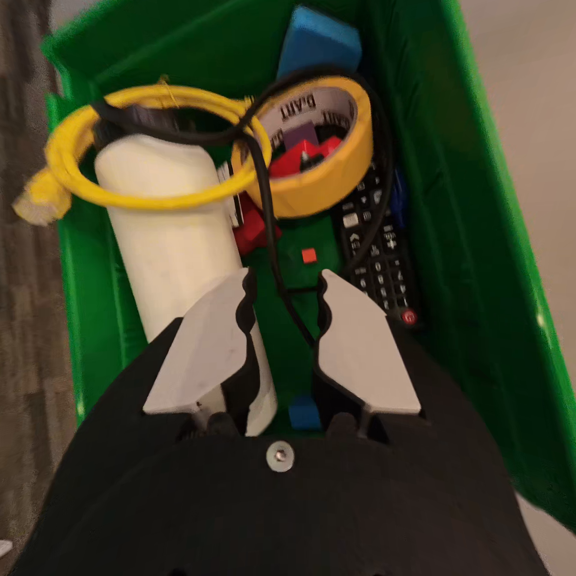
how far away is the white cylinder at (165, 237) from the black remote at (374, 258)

133 millimetres.

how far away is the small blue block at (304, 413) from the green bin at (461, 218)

150 millimetres.

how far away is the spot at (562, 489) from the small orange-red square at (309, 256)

163 millimetres.

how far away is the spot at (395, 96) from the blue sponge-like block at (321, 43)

57 millimetres.

